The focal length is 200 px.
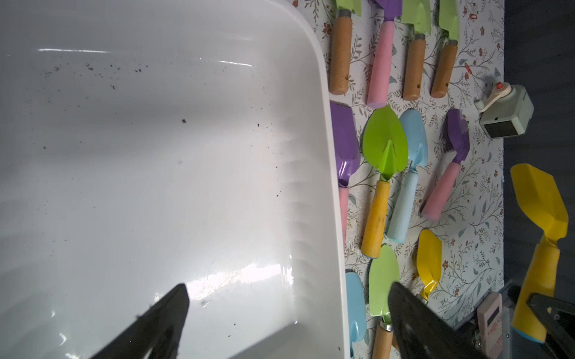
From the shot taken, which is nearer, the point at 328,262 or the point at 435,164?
the point at 328,262

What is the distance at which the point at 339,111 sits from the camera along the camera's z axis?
0.824 ft

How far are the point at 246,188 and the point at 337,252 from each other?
108 mm

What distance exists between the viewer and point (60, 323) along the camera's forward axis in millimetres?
153

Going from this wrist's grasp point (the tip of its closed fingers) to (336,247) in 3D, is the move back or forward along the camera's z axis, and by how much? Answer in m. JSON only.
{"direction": "forward", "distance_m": 0.089}

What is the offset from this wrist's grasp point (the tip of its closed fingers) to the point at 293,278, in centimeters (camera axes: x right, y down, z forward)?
(0.8, 6.0, 14.5)

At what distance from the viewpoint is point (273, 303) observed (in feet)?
0.764

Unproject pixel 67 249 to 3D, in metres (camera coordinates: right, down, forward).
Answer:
(-0.169, 0.050, 0.154)

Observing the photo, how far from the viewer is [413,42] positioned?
0.302m

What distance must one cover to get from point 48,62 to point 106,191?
0.307 feet

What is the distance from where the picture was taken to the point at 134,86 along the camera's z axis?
16.7 cm

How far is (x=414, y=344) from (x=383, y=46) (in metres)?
0.301

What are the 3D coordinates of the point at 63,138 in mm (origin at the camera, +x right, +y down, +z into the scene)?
(-167, -28, 150)

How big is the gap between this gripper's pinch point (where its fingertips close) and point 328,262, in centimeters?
11.2

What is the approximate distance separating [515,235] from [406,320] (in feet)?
2.250

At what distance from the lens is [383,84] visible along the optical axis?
0.266 m

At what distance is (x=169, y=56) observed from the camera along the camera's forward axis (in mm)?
175

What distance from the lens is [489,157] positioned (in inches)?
17.84

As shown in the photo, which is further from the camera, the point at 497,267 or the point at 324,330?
the point at 497,267

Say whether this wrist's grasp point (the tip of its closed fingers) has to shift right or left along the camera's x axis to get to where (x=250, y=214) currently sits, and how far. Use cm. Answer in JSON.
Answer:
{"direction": "left", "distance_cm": 3.9}

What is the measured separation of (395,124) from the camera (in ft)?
0.950

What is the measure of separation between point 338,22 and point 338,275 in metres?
0.263

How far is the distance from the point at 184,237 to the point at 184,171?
0.058 m

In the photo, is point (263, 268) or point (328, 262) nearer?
point (328, 262)

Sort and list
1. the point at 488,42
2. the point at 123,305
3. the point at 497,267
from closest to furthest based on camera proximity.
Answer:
the point at 123,305 → the point at 488,42 → the point at 497,267

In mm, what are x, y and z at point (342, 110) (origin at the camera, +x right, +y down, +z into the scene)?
(70, -81, 255)

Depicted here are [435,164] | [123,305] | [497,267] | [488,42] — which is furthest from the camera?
[497,267]
